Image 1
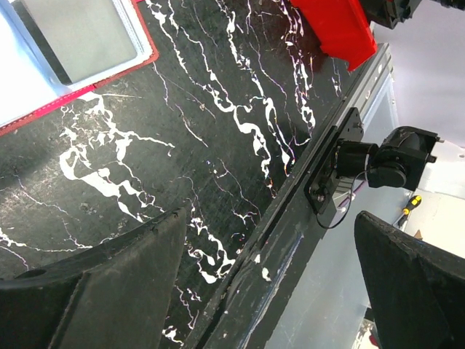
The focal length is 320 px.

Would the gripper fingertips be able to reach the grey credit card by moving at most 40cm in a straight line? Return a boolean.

true

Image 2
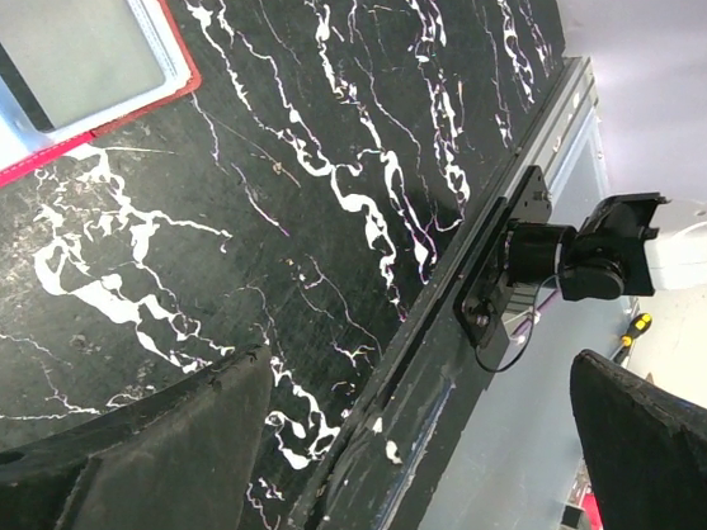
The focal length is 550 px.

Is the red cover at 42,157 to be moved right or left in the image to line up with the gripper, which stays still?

right

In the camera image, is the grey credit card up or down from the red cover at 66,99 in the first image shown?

up

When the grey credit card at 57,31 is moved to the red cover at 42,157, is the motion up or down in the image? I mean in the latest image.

down

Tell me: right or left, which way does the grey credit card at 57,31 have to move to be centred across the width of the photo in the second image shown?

right

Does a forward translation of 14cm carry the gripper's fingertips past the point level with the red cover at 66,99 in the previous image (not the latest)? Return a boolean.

true

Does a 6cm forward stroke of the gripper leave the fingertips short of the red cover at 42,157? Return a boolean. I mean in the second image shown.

true

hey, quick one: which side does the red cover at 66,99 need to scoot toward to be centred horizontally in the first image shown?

right

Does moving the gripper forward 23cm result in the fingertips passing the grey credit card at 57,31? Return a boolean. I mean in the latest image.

true

